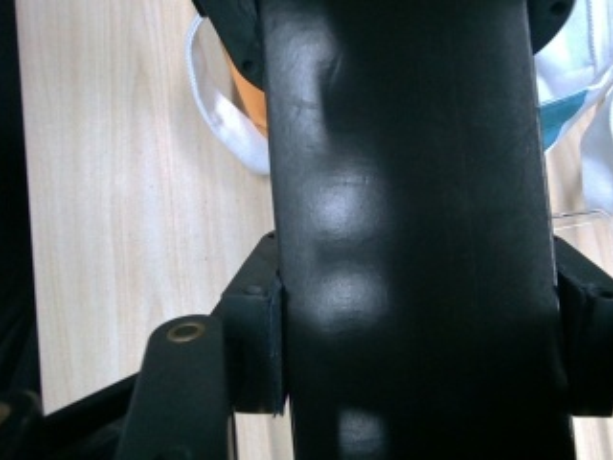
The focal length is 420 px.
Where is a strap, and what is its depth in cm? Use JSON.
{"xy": [232, 127], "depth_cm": 23.7}
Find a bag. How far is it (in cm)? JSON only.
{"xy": [592, 62], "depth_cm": 21.1}
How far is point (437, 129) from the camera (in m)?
0.072
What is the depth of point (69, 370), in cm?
23.4
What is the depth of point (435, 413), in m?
0.070
